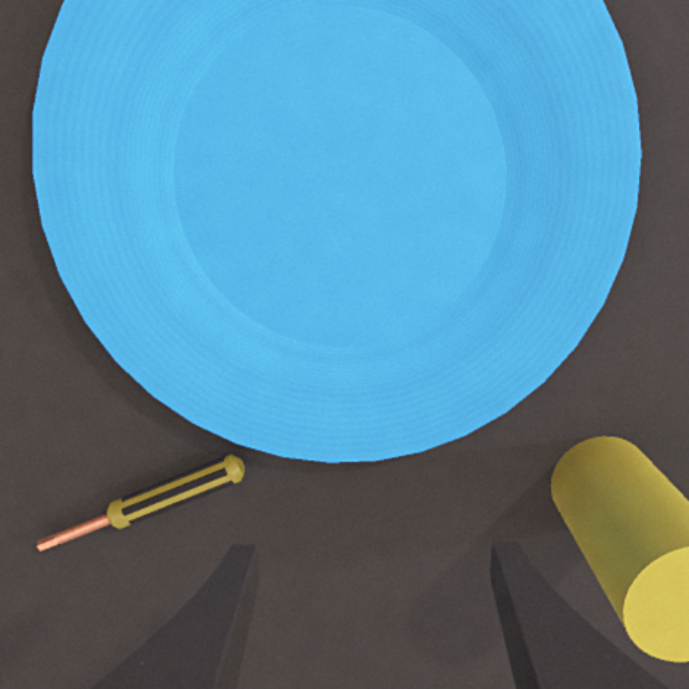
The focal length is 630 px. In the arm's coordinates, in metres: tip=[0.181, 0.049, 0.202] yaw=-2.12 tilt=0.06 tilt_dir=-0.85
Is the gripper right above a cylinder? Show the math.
Cylinder: pixel (654, 553)
Where the gripper would land: (367, 361)
Offset right in the image: about 0.099 m
Offset up in the image: about -0.046 m
Image right, in the arm's axes = (cos(yaw), sin(yaw)) = (cos(-2.12), sin(-2.12)) = (-0.522, -0.853)
Image up, in the arm's axes = (-sin(yaw), cos(yaw)) = (0.853, -0.522)
Move = offset right * image right + offset up * image up = 0.099 * (-0.522, -0.853) + (-0.046) * (0.853, -0.522) = (-0.091, -0.060) m
Goal = tip + move = (0.181, 0.049) + (-0.091, -0.060) = (0.090, -0.011) m
Distance to move = sqrt((-0.091)^2 + (-0.060)^2) = 0.109 m
Lined up (within 0.02 m)? 0.109 >= 0.02, so no
